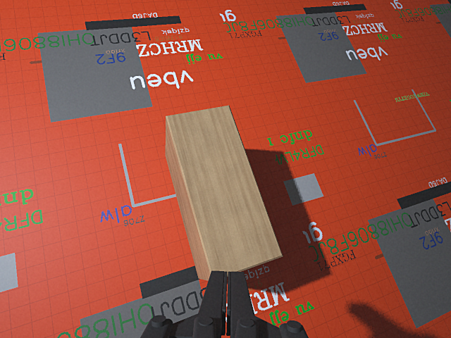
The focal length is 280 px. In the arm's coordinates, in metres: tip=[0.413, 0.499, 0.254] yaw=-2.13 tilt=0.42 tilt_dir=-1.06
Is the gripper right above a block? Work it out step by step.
Block: pixel (218, 193)
Spot straight below the gripper: (193, 275)
Gap right in the picture ≈ 0.008 m
Gap up in the picture ≈ 0.069 m
Picture right, in the arm's axes = (cos(yaw), sin(yaw)) = (cos(-2.13), sin(-2.13)) = (-0.531, -0.848)
Picture up, in the arm's axes = (-sin(yaw), cos(yaw)) = (0.848, -0.531)
Move = gap right × picture right + gap up × picture up = 0.008 × (-0.531, -0.848) + 0.069 × (0.848, -0.531) = (0.054, -0.043) m
Goal = tip + move = (0.413, 0.499) + (0.054, -0.043) = (0.467, 0.456) m
Distance to move = √(0.054² + (-0.043)²) = 0.069 m
Lined up (within 0.02 m)? 0.069 ≥ 0.02, so no
